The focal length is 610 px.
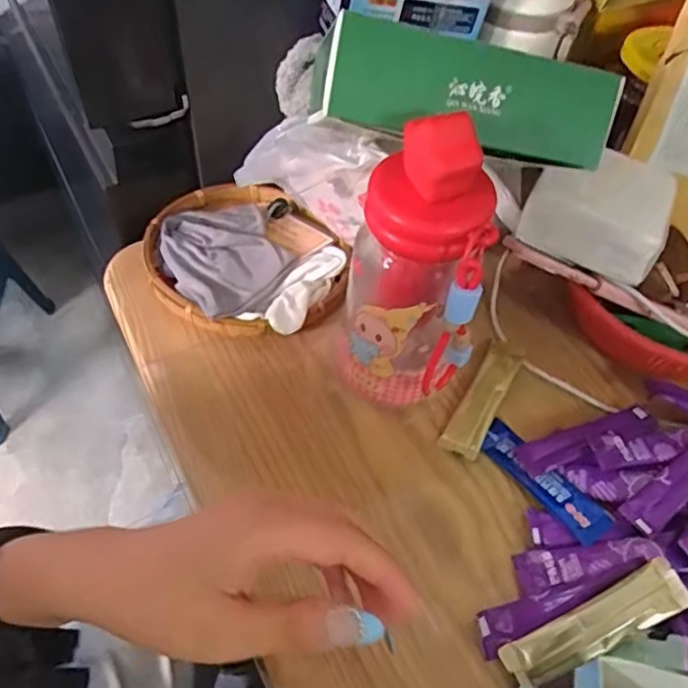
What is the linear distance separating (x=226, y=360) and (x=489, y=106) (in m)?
0.25

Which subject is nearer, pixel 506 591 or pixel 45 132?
pixel 506 591

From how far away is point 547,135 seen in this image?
335mm

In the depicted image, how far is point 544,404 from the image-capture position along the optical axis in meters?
0.43

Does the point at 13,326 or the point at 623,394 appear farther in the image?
the point at 13,326

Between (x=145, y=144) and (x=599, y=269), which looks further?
(x=145, y=144)

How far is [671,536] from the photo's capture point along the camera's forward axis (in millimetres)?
358

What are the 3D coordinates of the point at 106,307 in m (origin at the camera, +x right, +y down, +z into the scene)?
(-0.505, -0.078, 1.302)

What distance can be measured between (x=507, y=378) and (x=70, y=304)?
114.0 cm

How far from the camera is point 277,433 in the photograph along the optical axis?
0.45 meters

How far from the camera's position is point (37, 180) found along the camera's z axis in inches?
53.66

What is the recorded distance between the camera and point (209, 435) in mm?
451

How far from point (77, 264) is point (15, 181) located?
21.5cm

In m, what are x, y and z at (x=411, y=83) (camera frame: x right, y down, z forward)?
(0.037, -0.141, 0.333)

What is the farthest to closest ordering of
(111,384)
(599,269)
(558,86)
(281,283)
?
1. (111,384)
2. (281,283)
3. (599,269)
4. (558,86)

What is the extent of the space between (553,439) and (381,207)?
0.20m

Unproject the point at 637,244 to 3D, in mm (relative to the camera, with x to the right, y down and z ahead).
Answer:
(187, -63, 389)

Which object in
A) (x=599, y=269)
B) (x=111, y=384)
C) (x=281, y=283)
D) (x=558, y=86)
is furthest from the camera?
(x=111, y=384)

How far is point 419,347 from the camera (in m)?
0.36

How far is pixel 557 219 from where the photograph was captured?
1.325ft

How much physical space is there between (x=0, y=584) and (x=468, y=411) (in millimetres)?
285

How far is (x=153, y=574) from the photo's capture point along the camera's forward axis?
254 mm

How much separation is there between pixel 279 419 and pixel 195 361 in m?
0.07
